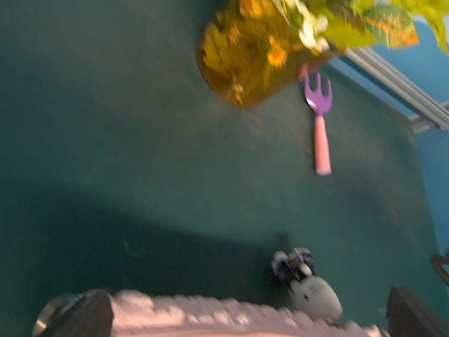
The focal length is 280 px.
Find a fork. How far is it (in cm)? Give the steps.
Pixel: (318, 101)
Edge pixels: (317, 85), (329, 173)
Span in pixels = sqrt((329 - 317)^2 + (173 - 85)^2) = 89 px
Real span ≈ 15.9 cm
Distance = focal length * real span / span in pixels = 280 * 15.9 / 89 = 50.0 cm
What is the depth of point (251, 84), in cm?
38.6
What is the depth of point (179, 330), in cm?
18.2
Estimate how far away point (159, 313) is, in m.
0.185
